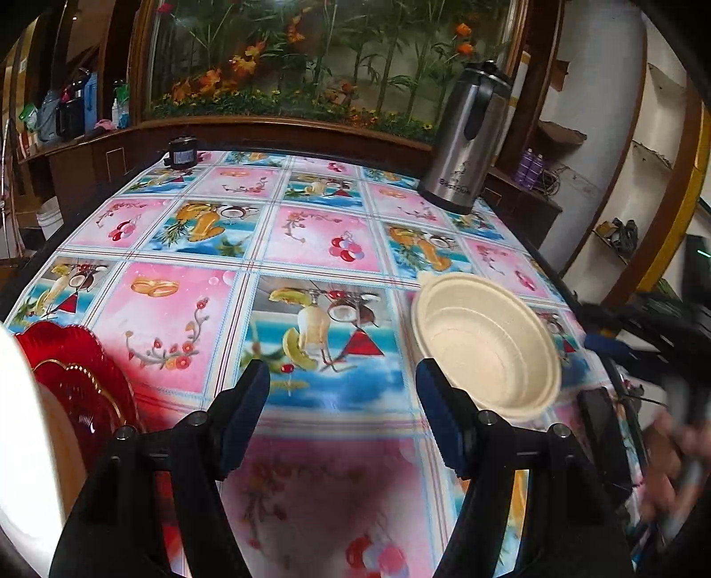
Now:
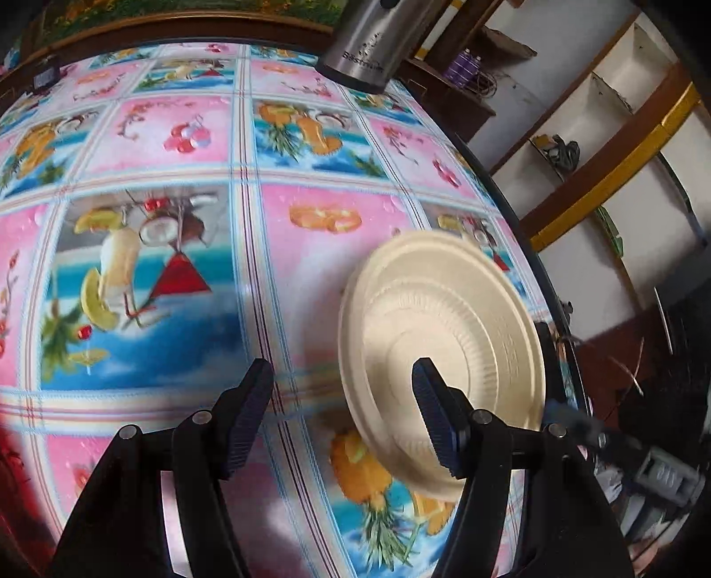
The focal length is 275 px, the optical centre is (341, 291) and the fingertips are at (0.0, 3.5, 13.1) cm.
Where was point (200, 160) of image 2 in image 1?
[361, 269]
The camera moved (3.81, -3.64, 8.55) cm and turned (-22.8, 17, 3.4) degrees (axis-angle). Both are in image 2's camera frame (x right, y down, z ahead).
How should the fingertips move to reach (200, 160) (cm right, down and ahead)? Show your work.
Same point in image 1: (361, 269)
Lens distortion: too large to triangulate
Depth by eye ≈ 16.8 cm
Right of the camera ≈ -10.6 cm
Down from the camera ≈ -9.7 cm
Offset = (right, down, depth) − fingertips = (-10.6, -9.7, 16.8) − (0.0, 3.5, 13.1) = (-10.6, -13.2, 3.7) cm
Would the fingertips close on that exact spot? no
